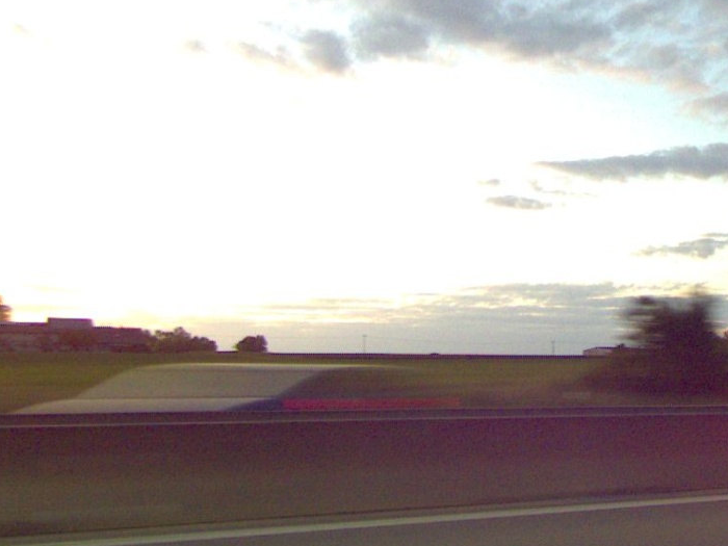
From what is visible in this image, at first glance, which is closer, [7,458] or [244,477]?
[7,458]

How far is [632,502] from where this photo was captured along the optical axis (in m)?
9.69

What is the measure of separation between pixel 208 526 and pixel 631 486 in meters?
4.37

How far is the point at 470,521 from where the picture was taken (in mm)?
8689

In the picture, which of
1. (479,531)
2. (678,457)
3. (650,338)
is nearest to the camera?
(479,531)

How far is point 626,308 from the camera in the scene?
39981mm

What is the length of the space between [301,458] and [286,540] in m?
1.36

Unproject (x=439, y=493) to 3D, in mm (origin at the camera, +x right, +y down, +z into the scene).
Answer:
(713, 2003, 9596)

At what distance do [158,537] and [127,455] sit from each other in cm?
94

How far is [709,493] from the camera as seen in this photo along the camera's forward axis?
1030cm

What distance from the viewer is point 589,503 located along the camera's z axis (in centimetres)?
969

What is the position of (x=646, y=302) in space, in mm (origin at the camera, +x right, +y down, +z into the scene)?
(11293, 1062, 39918)

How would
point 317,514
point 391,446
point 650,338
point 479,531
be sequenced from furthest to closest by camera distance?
point 650,338
point 391,446
point 317,514
point 479,531

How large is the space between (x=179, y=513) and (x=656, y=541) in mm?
3928

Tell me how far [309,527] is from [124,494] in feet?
4.97

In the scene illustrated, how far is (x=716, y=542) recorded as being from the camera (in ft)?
25.1

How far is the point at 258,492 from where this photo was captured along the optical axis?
9046 mm

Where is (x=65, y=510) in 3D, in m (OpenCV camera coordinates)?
(-2.31, 1.81, 8.49)

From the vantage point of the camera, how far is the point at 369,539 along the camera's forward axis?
26.7 feet

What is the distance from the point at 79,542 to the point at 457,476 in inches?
135

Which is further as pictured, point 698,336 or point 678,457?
point 698,336

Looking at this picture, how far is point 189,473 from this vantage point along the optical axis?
8.95m

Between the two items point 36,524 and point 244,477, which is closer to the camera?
point 36,524
